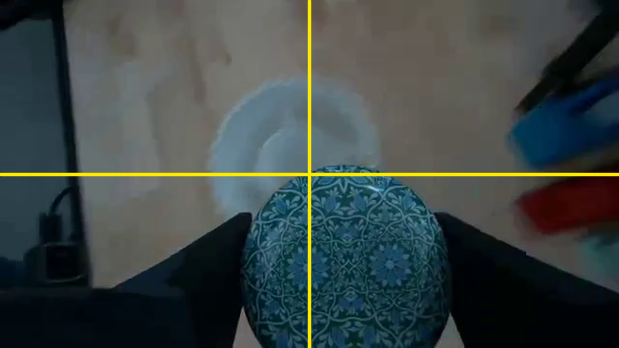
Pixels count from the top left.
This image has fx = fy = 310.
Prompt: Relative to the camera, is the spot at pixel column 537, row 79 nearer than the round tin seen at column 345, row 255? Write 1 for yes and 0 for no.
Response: 0

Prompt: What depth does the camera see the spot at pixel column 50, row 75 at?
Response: 46.5 cm

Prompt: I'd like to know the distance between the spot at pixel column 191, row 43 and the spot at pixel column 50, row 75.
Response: 24.0 cm

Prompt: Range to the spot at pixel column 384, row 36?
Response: 34.8 cm

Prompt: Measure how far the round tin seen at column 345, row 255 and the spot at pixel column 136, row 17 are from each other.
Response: 51.6 cm

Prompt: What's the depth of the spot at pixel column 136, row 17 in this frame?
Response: 44.8 cm

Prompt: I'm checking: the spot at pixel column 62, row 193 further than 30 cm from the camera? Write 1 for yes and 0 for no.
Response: 1

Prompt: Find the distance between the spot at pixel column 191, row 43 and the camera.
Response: 41.2 cm

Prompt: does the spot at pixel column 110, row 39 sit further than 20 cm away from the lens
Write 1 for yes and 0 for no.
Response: 1

